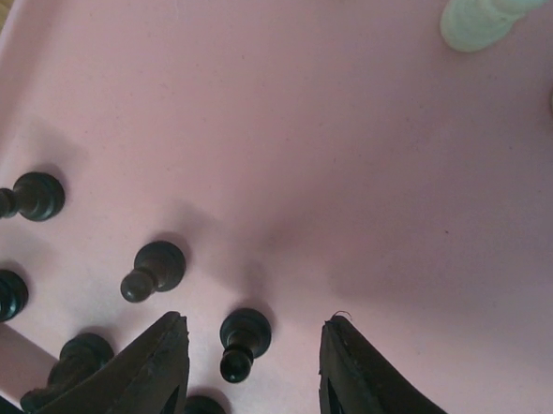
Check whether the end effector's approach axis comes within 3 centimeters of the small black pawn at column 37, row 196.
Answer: No.
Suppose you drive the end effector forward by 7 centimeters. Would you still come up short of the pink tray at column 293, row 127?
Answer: No.
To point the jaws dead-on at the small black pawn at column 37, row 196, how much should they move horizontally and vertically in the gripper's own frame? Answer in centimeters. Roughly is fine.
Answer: 7 centimeters left and 3 centimeters up.
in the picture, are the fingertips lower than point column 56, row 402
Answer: No.
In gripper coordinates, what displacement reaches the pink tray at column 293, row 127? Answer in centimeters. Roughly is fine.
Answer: 1 centimeter right, 5 centimeters up and 3 centimeters forward.
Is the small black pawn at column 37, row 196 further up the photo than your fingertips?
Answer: Yes.
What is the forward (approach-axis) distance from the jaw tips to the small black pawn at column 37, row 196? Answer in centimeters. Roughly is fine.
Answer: About 3 centimeters.
